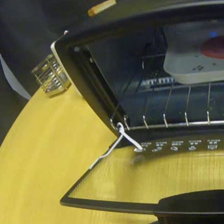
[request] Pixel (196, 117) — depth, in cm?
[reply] 25.0
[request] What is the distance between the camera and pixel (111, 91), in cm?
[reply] 26.0
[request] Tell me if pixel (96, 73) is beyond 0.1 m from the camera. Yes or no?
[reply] Yes
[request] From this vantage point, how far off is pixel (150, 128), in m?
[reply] 0.277
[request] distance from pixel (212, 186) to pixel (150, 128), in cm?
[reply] 11.8
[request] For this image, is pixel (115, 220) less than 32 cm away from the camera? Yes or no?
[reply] Yes
